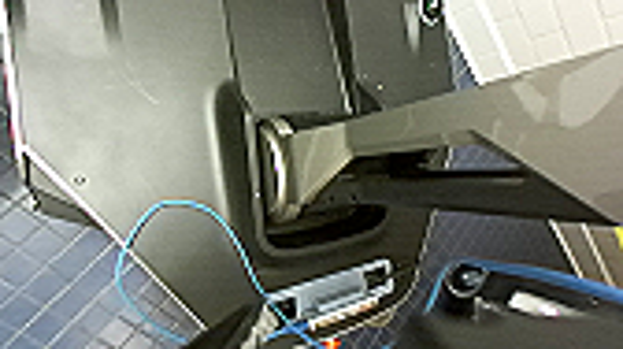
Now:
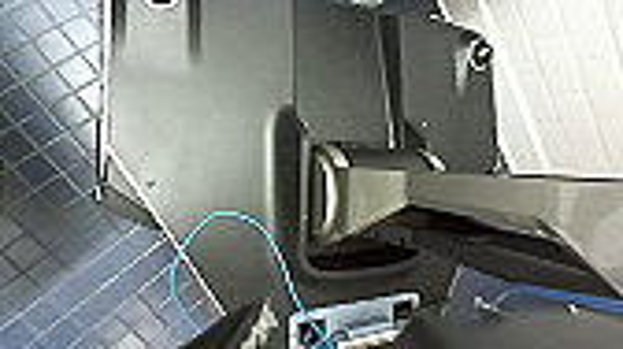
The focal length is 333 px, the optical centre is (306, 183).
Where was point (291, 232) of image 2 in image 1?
[245, 213]
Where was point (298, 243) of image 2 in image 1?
[255, 224]
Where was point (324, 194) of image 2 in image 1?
[273, 168]
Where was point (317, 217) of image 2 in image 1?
[270, 193]
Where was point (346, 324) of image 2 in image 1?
[317, 299]
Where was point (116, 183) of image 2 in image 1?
[39, 183]
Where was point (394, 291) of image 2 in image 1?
[364, 260]
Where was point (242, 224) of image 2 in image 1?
[193, 212]
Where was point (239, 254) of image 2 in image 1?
[192, 244]
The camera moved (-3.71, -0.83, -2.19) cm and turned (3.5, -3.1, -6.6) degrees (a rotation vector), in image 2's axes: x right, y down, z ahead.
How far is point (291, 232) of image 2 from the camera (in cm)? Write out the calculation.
Same point in image 1: (245, 213)
Lens distortion: small
Without the rotation = (245, 213) rotated by (-3.5, 3.1, 6.6) degrees = (259, 227)
Disparity in x = 259 - 291 = -32 px
Pixels from centre = 259 - 306 = -47 px
Depth = (focal length * move right - pixels from centre * move ahead) / disparity = (333 * (-3.71) - (-47) * (-2.19)) / (-32) = (-1235.43 - 102.93) / (-32) = -1338.36 / (-32) = 41.8 cm
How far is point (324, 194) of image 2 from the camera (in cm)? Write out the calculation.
Same point in image 1: (273, 168)
Lens distortion: small
Without the rotation = (273, 168) rotated by (-3.5, 3.1, 6.6) degrees = (292, 186)
Disparity in x = 292 - 324 = -32 px
Pixels from centre = 292 - 306 = -14 px
Depth = (focal length * move right - pixels from centre * move ahead) / disparity = (333 * (-3.71) - (-14) * (-2.19)) / (-32) = (-1235.43 - 30.66) / (-32) = -1266.09 / (-32) = 39.6 cm
